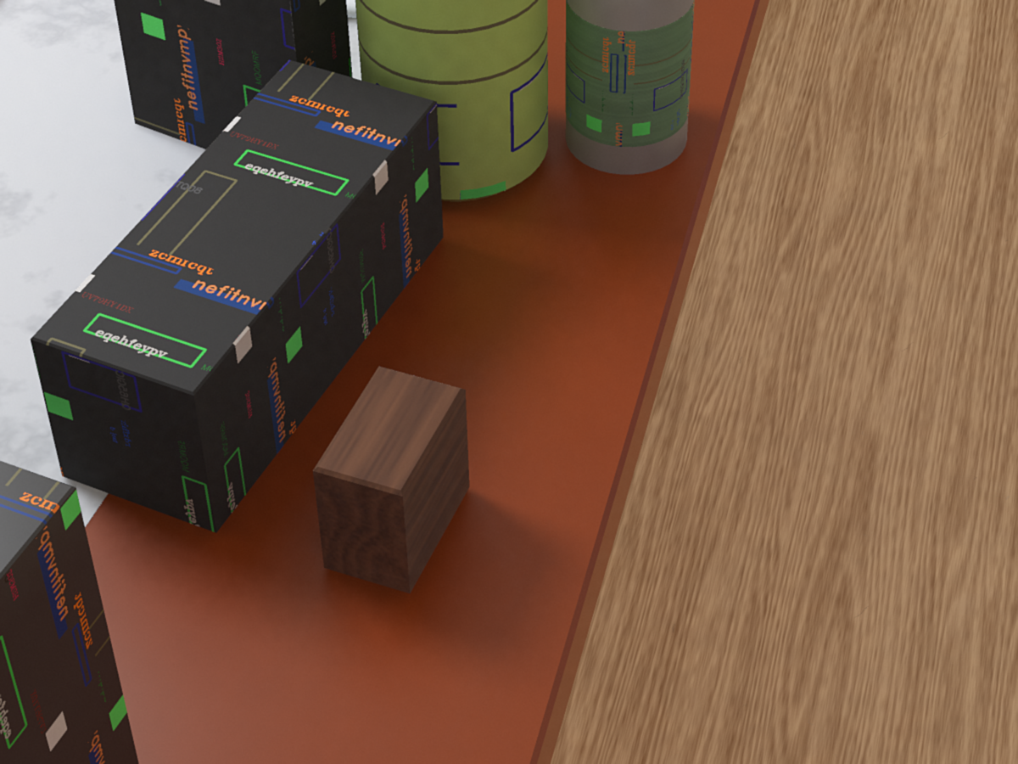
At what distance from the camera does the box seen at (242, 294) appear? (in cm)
77.3
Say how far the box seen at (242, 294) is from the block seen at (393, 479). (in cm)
9.4
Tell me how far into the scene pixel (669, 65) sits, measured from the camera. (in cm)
89.9
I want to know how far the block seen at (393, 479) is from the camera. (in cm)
73.3
